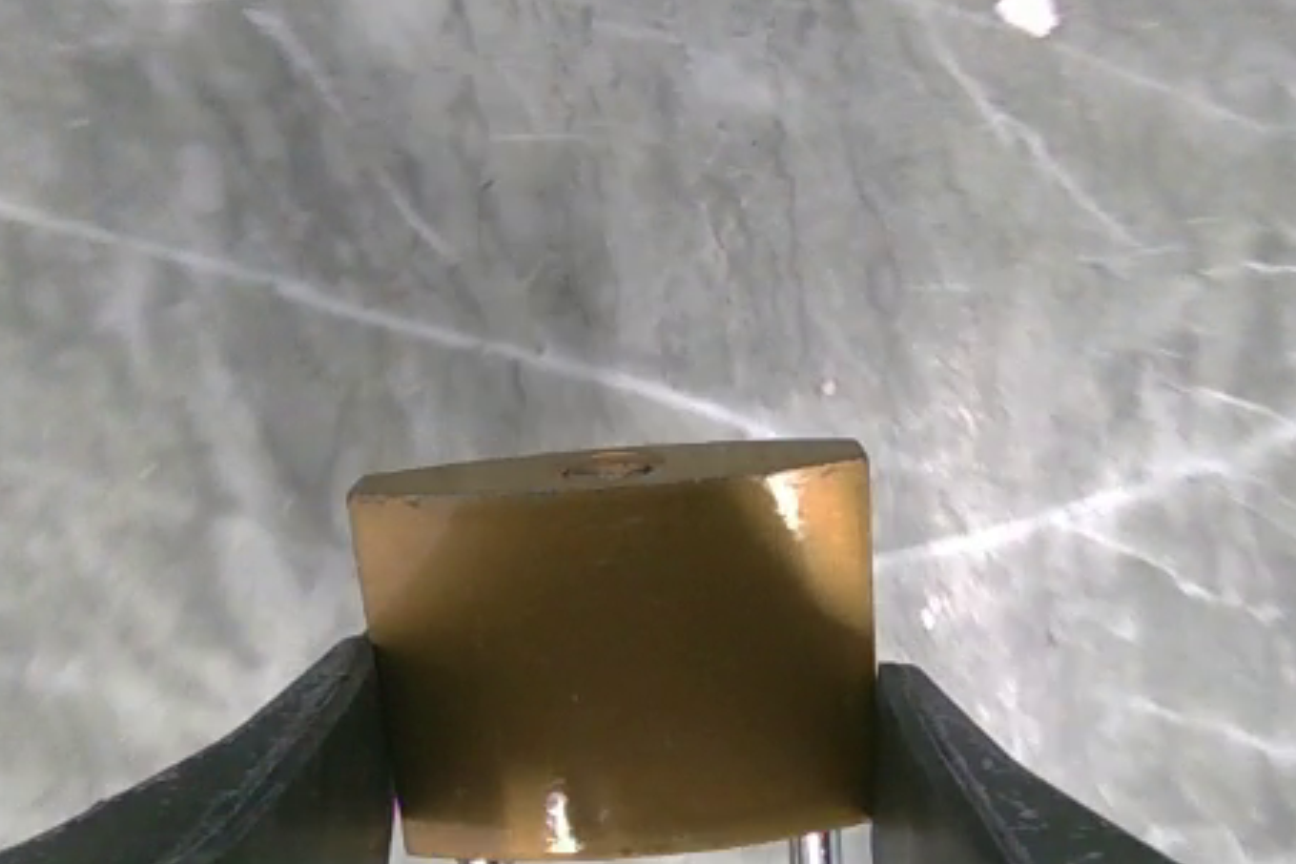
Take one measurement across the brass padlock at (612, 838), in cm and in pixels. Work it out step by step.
Real size ≈ 4.9 cm
Endpoints: (409, 850), (849, 825)
Apparent size = √((849 - 409)² + (850 - 825)²) = 441 px
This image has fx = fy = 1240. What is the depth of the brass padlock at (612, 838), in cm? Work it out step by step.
Distance from the camera = focal length · real size / apparent size = 1240 · 4.9 / 441 = 13.8 cm
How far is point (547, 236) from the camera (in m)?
0.199
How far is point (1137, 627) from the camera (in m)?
0.233
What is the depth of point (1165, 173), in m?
0.209
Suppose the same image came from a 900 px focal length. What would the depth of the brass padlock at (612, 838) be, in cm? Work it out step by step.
Distance from the camera = focal length · real size / apparent size = 900 · 4.9 / 441 = 10.0 cm
